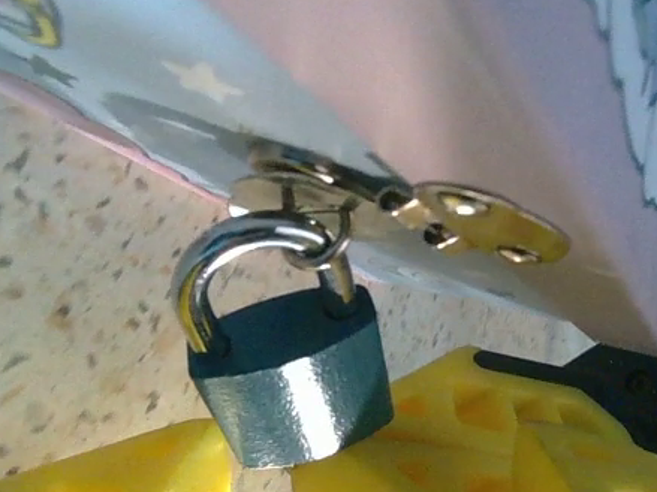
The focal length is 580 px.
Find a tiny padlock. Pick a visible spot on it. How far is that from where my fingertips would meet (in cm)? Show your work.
Where the fingertips would meet: at (370, 450), depth ≈ 9.3 cm
Tiny padlock: at (288, 371), depth ≈ 7.3 cm
Ahead = object depth − fingertip depth = 7.3 − 9.3 = -2.0 cm
Right of the fingertips ≈ -1.1 cm
Down from the fingertips ≈ -1.7 cm
Distance = √(ahead² + right² + down²) = √((-2.0)² + (-1.1)² + (-1.7)²) = 2.8 cm
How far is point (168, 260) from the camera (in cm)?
10.3
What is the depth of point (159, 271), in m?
0.10
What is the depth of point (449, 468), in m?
0.10
